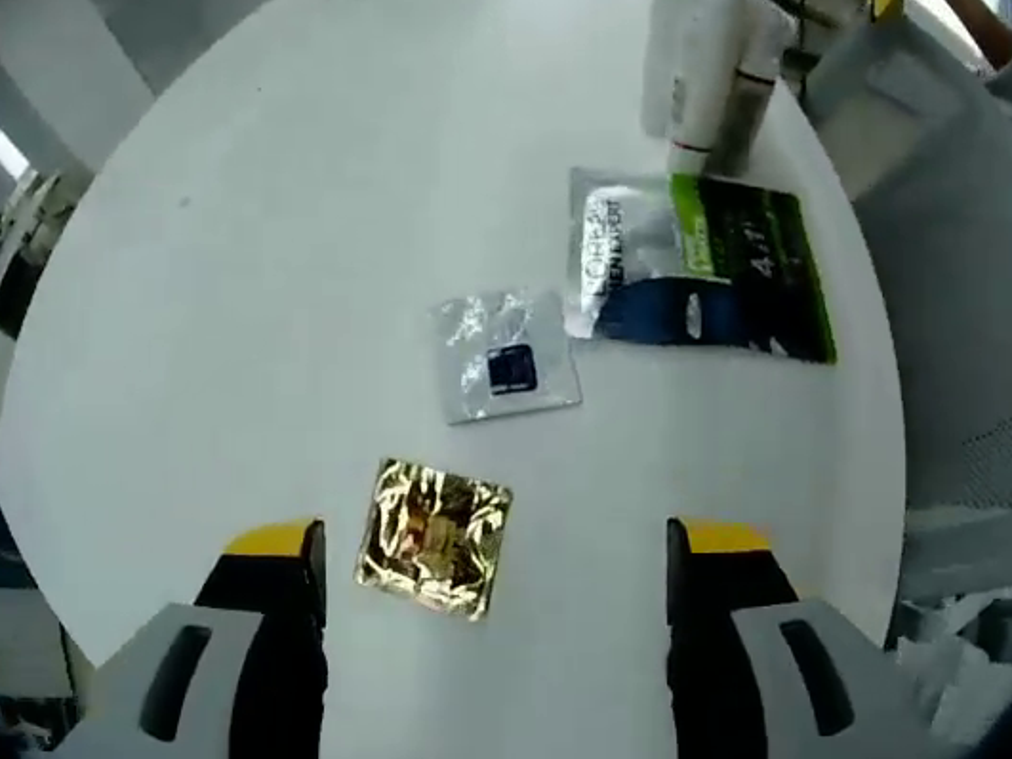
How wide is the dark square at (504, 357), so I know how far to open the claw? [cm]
Looks like 2.1 cm.

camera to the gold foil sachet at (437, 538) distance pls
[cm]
Roughly 16.5 cm from the viewpoint.

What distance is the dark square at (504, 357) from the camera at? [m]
About 0.192 m.

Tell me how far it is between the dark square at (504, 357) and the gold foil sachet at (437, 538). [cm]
Best guess: 9.0 cm.

